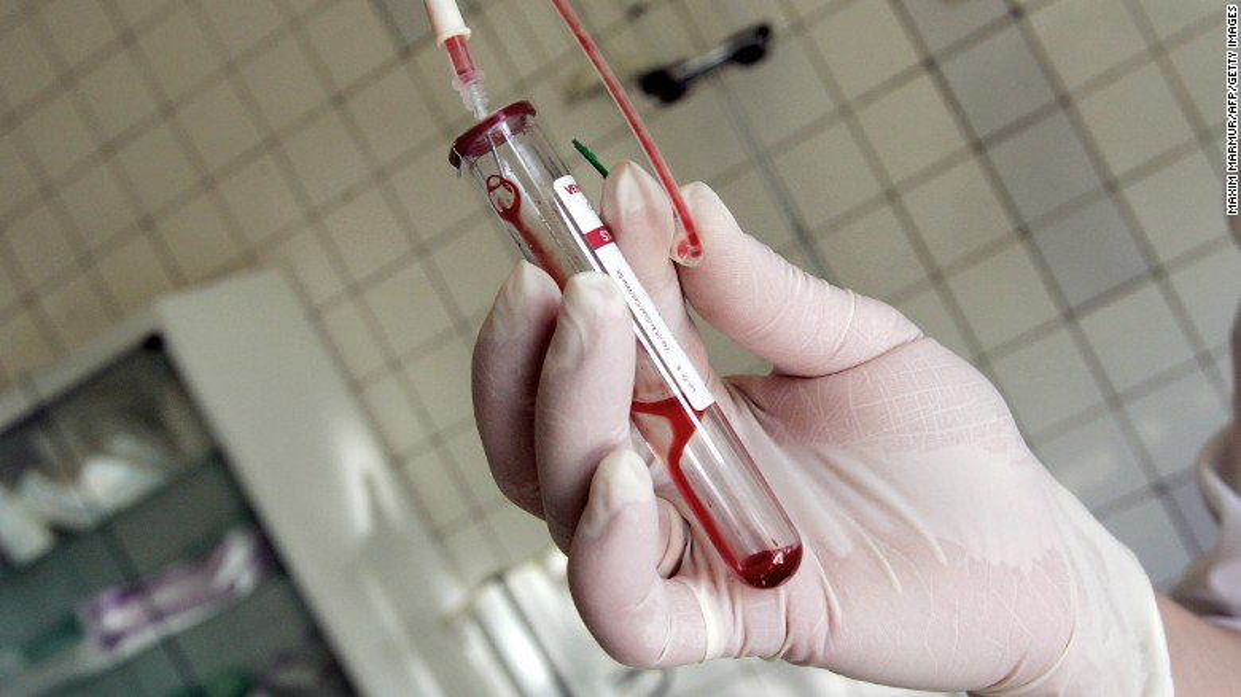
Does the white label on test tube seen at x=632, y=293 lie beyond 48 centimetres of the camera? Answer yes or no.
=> No.
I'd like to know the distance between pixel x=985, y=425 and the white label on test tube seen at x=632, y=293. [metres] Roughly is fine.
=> 0.09 metres.
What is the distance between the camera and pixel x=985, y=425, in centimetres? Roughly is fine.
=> 31 centimetres.
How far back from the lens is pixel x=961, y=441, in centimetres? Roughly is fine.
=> 31 centimetres.
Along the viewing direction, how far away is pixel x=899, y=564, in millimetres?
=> 301 millimetres.
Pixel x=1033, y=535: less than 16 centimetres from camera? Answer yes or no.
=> No.
